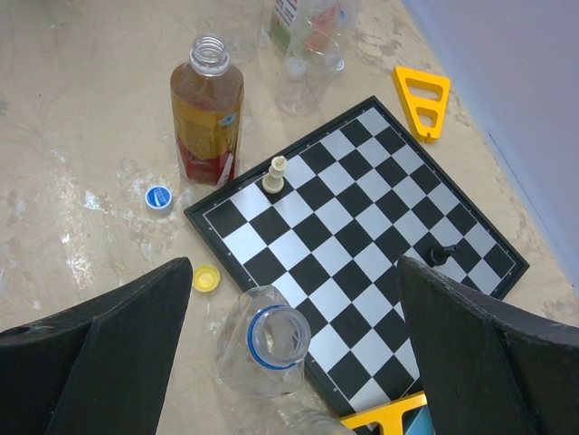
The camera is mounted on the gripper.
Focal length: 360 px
Q: If a curtain were drawn across the photo starting from the right edge, would the yellow triangle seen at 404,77 be hidden before the centre is?
A: Yes.
Q: Suppose the yellow cap seen at 205,274 gets packed so it sits right over the yellow triangle. In the photo, does the yellow cap seen at 205,274 move left or right?
A: Right.
Q: A rope from the camera is just long enough to reach the yellow triangle. Would it reach the amber-brown bottle seen at 205,83 too?
A: Yes.
Q: If the photo is rotated 90 degrees clockwise, which ends up farther left: the amber-brown bottle seen at 205,83 or the yellow cap seen at 205,274?
A: The yellow cap.
